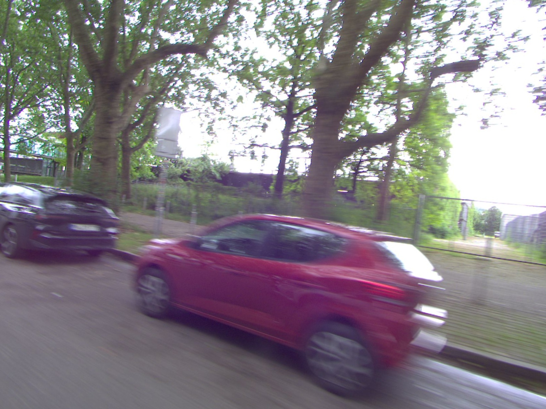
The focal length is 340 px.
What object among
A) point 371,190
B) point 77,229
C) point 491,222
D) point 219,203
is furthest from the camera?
point 371,190

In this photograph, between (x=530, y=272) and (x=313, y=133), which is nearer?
(x=313, y=133)

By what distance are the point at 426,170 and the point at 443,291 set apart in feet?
60.4

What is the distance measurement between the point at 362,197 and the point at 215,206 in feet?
39.0

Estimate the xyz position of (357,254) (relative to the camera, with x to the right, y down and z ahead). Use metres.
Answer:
(0.80, 0.46, 3.13)

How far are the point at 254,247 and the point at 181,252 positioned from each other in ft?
3.60

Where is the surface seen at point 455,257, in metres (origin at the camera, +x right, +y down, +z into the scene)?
(8.25, 2.29, 14.66)

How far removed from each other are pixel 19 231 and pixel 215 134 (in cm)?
2460

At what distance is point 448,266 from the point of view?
11.4 m

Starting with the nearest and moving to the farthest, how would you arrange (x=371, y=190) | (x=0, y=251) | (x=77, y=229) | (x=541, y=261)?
(x=77, y=229) → (x=0, y=251) → (x=541, y=261) → (x=371, y=190)

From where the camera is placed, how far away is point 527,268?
13288 mm

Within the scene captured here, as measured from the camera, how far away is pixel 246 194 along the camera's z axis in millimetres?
18576

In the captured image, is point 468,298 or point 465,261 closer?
point 468,298

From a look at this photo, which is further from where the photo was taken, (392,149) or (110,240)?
(392,149)

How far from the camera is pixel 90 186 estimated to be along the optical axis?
1144 cm

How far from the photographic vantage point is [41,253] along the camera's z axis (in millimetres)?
7585

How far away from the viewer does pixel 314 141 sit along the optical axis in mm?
6942

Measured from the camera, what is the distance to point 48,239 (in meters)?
6.45

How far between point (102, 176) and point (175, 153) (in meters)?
4.07

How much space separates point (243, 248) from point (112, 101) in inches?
368

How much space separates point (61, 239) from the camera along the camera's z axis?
6.58 metres

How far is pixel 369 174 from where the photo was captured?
2600cm

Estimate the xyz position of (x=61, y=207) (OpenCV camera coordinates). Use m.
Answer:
(-4.04, 0.06, 6.76)
